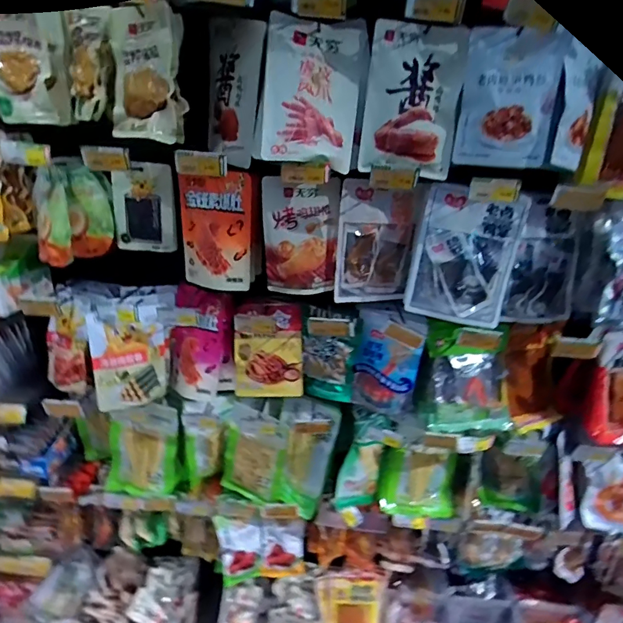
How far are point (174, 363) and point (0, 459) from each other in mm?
507

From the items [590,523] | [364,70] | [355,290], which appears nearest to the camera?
[364,70]

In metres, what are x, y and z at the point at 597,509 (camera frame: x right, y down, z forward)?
(0.711, 0.490, 1.058)

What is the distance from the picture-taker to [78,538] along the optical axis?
113.7 centimetres

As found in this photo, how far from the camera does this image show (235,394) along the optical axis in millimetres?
1080

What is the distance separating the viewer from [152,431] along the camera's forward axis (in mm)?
1073

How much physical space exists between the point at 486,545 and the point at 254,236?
1016 mm

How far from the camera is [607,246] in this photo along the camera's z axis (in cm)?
86.5

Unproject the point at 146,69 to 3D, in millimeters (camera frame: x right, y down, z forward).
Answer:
(-299, -439, 772)

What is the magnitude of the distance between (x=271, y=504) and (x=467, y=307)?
68.3 centimetres

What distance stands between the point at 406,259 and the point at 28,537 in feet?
4.055

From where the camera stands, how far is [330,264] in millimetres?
947

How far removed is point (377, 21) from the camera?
29.71 inches

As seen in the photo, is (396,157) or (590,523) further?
(590,523)

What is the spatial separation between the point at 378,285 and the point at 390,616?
3.334ft

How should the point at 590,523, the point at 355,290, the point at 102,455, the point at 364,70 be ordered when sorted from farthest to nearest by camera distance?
the point at 102,455 → the point at 590,523 → the point at 355,290 → the point at 364,70

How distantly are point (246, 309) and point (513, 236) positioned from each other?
0.618m

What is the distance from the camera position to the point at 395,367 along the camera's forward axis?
38.80 inches

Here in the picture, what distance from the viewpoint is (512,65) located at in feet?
2.457

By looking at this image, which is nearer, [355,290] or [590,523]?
[355,290]

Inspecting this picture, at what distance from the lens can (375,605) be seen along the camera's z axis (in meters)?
1.218

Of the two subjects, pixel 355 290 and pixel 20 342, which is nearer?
pixel 355 290

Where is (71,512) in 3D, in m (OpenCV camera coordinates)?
(-0.643, 0.538, 1.142)
